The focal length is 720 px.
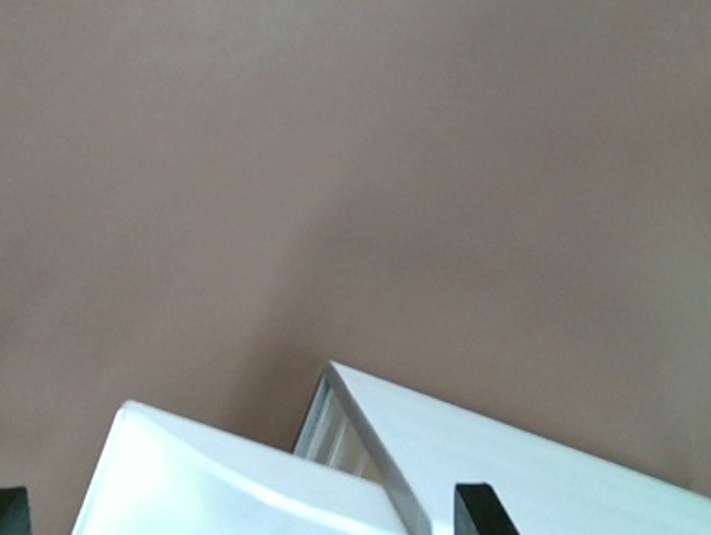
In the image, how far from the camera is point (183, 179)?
20.89 inches

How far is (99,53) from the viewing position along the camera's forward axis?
0.51 metres

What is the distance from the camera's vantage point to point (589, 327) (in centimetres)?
61.2

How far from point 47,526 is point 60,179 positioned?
270 millimetres

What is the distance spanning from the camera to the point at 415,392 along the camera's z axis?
1.905ft

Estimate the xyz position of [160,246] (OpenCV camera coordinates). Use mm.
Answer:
(-147, -15, 534)

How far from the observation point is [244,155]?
53.7 centimetres

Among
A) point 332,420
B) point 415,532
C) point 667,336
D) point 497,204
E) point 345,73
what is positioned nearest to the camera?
point 415,532

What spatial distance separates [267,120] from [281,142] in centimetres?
2.0

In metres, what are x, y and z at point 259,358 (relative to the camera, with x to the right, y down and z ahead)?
(-0.075, 0.071, 0.562)

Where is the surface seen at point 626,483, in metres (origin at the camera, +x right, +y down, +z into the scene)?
(0.203, 0.162, 0.568)

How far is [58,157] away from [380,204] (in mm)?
245

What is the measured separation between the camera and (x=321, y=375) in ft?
1.87

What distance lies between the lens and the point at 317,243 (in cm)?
55.7

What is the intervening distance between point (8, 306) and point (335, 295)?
248 mm

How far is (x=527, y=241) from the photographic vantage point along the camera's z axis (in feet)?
1.94

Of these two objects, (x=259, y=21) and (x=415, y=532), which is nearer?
(x=415, y=532)

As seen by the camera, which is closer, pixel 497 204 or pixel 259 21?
pixel 259 21

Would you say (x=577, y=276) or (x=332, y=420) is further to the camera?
(x=577, y=276)

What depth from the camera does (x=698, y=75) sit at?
599 millimetres

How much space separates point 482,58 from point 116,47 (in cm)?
27.8

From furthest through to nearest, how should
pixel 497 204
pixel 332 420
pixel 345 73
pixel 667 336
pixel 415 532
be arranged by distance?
pixel 667 336 > pixel 497 204 > pixel 345 73 > pixel 332 420 > pixel 415 532

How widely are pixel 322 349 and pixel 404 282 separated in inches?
3.27
